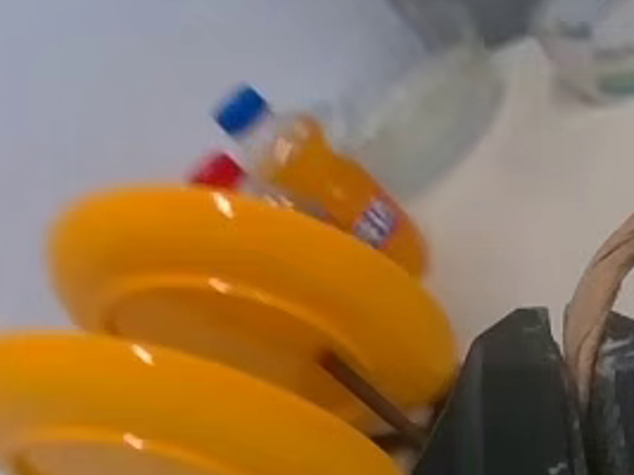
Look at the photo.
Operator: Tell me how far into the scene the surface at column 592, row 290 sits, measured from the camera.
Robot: roughly 103 mm
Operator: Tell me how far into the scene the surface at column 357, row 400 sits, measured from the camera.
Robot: roughly 434 mm
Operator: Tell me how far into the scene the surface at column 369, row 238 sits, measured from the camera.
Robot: roughly 555 mm
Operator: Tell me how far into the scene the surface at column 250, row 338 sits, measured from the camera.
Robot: roughly 394 mm
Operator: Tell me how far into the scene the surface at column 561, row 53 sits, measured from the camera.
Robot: roughly 568 mm
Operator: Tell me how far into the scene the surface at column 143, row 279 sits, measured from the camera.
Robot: roughly 390 mm
